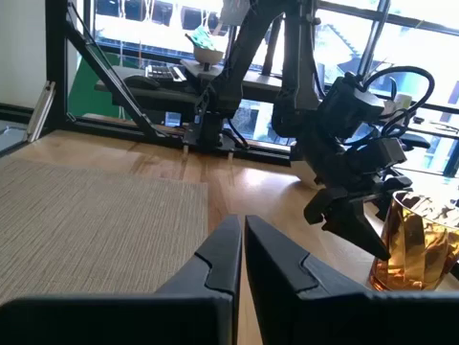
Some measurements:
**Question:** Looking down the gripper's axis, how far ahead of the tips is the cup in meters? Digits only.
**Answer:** 0.193

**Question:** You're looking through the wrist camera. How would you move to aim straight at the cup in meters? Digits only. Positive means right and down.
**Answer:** [0.221, 0.118]

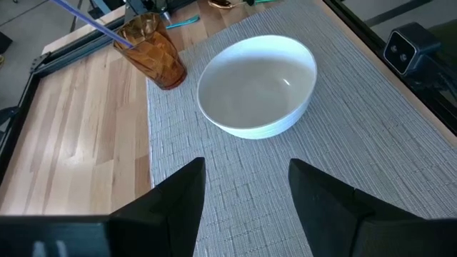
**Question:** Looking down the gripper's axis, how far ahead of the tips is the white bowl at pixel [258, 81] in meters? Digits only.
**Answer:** 0.278

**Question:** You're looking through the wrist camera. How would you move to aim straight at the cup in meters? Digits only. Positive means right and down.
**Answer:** [-0.135, -0.041]

